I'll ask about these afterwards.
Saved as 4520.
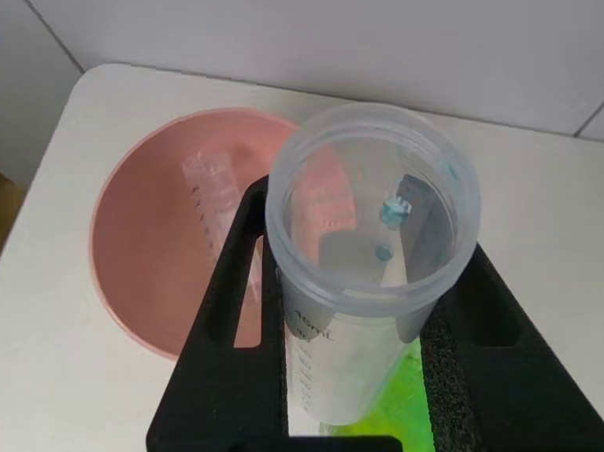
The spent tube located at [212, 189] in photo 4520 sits 31.5 cm from the camera.
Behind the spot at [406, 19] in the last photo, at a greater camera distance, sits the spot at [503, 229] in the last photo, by 6.0 cm.
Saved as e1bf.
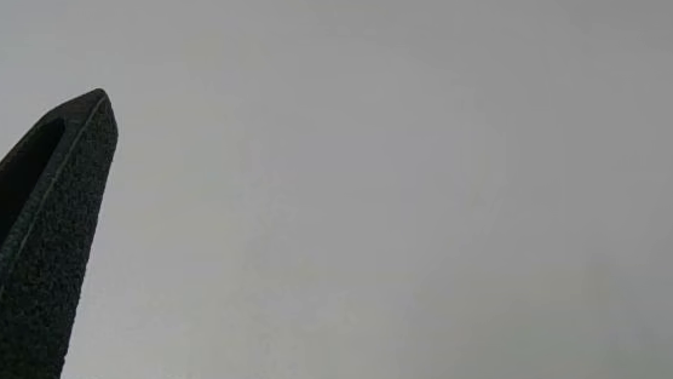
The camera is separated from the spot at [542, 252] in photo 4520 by 34.2 cm.
